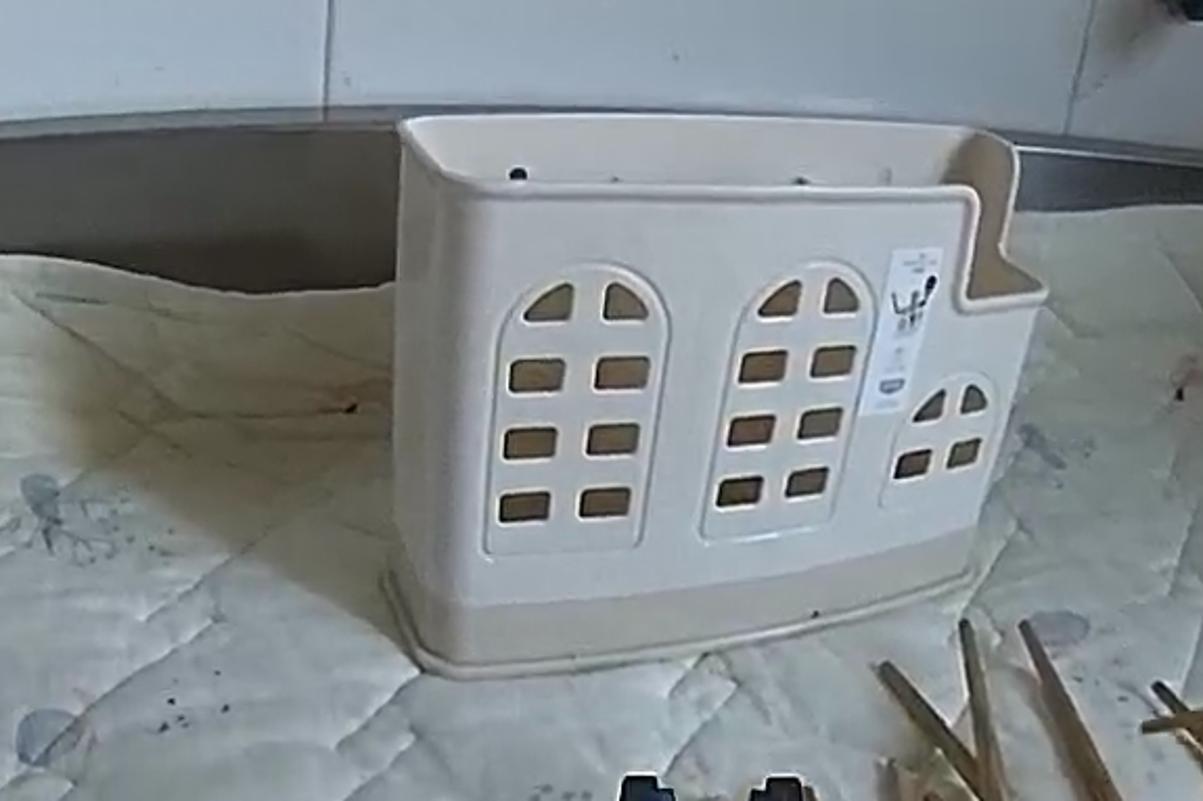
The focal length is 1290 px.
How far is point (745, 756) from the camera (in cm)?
34.2
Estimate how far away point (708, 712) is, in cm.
35.5
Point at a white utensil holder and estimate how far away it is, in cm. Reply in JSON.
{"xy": [701, 371], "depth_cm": 33.4}
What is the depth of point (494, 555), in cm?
34.1
